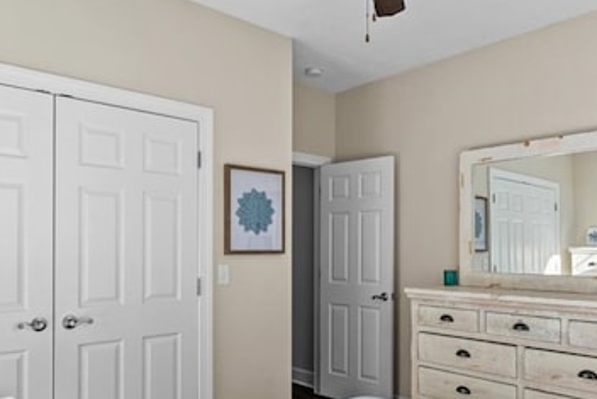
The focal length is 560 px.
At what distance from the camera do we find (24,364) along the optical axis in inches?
102

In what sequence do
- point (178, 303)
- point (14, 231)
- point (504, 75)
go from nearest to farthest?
point (14, 231) → point (178, 303) → point (504, 75)

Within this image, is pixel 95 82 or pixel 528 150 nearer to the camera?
pixel 95 82

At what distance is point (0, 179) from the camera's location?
2.61 meters

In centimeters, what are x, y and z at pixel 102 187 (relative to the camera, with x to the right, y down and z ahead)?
(-98, -5, 292)

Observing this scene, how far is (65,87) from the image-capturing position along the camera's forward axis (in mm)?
2832

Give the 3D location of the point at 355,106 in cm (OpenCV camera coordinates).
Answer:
(49, -78, 479)

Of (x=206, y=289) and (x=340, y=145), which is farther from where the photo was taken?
(x=340, y=145)

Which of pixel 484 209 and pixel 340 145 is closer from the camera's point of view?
pixel 484 209

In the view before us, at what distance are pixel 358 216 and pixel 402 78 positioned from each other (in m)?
1.13

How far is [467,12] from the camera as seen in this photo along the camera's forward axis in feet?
11.0

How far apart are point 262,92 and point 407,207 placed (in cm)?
145

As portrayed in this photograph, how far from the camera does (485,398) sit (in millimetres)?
3083

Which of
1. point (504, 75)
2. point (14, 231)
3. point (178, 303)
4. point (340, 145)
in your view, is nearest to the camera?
point (14, 231)

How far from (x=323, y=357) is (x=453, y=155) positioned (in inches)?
82.2

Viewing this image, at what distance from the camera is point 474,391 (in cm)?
314

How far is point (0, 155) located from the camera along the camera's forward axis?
2621 millimetres

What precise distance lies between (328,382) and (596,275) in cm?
246

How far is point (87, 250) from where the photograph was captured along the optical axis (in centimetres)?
284

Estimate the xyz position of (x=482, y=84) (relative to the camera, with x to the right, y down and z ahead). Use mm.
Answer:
(1272, -786, 3868)

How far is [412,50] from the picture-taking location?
13.0ft

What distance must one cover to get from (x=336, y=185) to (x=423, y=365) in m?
1.83

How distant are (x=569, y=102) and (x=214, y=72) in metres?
2.15
